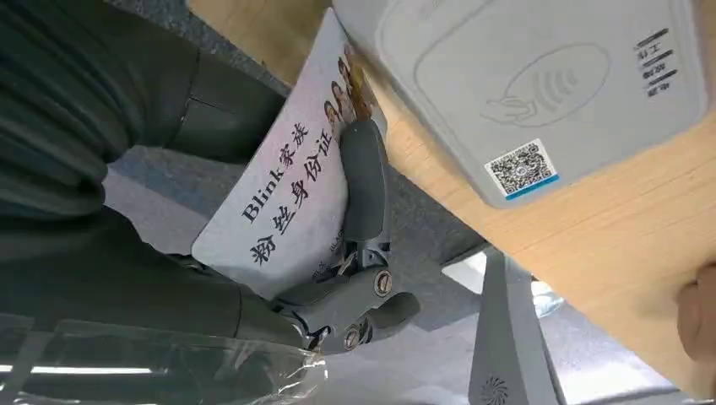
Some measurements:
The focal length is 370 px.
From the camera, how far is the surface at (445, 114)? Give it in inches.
The camera is 5.1 in from the surface at (445, 114).

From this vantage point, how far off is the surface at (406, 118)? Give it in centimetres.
17.2 cm.

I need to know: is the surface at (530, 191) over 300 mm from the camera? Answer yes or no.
no

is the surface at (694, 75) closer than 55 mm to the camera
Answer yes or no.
no

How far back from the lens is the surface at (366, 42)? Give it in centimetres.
Roughly 11.6 cm from the viewpoint.

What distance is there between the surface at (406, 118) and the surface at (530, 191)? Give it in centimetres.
That's roughly 6.4 cm.

